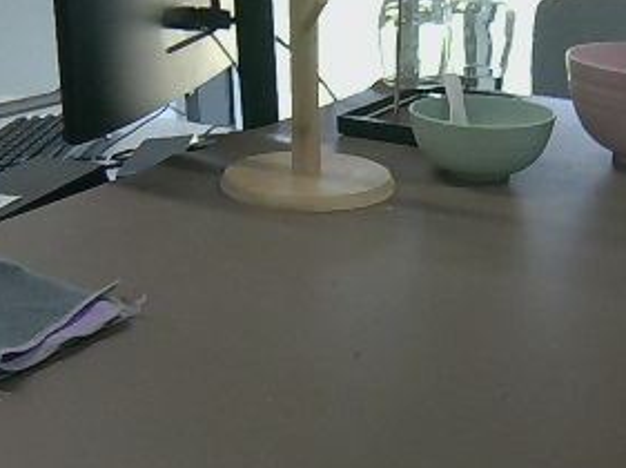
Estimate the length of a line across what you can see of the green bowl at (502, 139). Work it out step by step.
Real size ≈ 11.7 cm
Edge pixels: (417, 138), (549, 138)
Size in pixels = 549 − 417 = 132 px
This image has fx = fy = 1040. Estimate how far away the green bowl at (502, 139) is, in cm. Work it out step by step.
Depth = focal length × real size / size in pixels = 1040 × 11.7 / 132 = 92.2 cm
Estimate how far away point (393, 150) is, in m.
1.030
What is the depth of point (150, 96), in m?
1.013
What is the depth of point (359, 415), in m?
0.536
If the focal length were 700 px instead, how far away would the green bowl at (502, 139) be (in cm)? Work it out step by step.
Depth = focal length × real size / size in pixels = 700 × 11.7 / 132 = 62.0 cm
